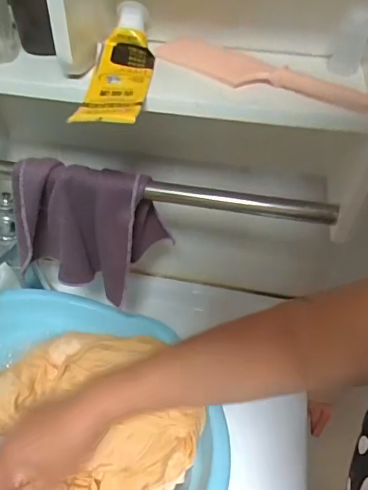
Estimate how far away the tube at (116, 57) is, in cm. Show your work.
Endpoints: (141, 3), (87, 122)
Real size ≈ 10.5 cm
Apparent size = sqrt((141 - 87)^2 + (122 - 3)^2) = 131 px
Focal length ≈ 410 px
Distance from the camera = focal length * real size / apparent size = 410 * 10.5 / 131 = 32.9 cm
